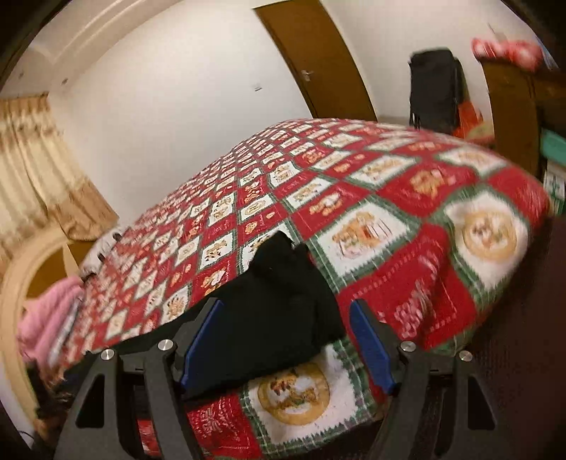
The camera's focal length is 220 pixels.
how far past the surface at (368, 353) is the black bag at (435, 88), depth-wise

Roughly 41.7 inches farther from the camera.

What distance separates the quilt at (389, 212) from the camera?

Estimated at 7.5 inches.

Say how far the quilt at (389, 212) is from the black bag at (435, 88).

~77.5 inches

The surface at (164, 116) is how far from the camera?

70.6 inches or so.

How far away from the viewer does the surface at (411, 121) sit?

62.6 inches from the camera.

